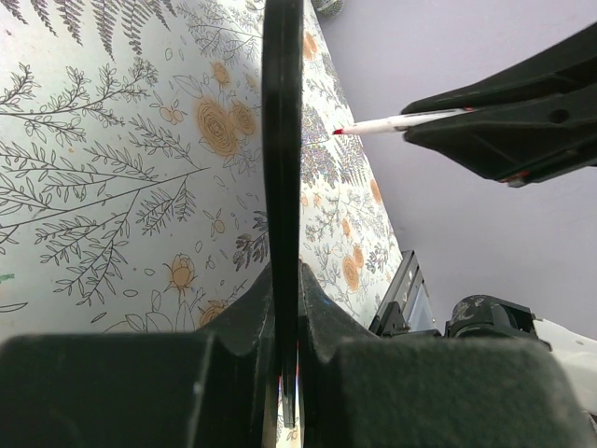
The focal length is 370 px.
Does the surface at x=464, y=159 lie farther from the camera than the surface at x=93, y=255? yes
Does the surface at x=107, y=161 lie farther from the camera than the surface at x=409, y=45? no
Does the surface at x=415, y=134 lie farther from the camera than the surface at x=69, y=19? yes
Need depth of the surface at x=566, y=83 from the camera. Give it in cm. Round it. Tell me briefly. The depth is 21cm.
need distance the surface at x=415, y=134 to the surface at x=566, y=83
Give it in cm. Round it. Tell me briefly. My estimate is 9cm.
